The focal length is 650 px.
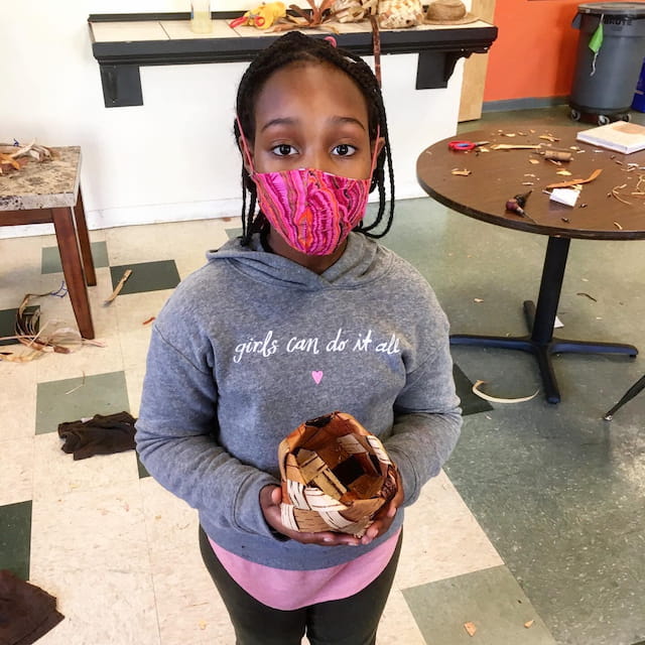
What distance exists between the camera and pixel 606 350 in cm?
237

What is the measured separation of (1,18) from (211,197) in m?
1.22

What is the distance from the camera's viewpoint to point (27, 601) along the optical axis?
1.45 meters

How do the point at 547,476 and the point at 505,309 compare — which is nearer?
the point at 547,476

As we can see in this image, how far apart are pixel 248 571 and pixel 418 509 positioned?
3.09 ft

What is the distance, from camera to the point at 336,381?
795mm

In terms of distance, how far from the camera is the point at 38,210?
2.20 meters

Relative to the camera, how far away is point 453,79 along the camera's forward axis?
3.51 meters

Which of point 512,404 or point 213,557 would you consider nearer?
point 213,557

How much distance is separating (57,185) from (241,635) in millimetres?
1741

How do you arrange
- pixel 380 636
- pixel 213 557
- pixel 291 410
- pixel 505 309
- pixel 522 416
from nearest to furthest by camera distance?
pixel 291 410 < pixel 213 557 < pixel 380 636 < pixel 522 416 < pixel 505 309

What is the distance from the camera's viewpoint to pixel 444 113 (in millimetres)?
3584

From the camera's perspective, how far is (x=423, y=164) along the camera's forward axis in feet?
7.09

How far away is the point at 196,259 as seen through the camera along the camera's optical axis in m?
3.05

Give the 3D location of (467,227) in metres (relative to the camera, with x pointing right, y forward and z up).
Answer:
(0.77, 3.44, 0.51)

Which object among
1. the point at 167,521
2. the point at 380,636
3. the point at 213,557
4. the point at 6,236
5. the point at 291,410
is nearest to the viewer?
the point at 291,410

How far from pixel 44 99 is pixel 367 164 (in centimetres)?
272

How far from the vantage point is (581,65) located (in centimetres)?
491

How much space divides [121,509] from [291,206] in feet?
4.08

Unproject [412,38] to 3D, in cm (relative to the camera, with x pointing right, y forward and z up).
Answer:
(41, 292, 128)

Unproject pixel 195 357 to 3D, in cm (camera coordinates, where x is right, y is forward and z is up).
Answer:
(-15, 76, -4)

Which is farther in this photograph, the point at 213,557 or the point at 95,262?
the point at 95,262

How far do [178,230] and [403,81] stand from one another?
1.42 m
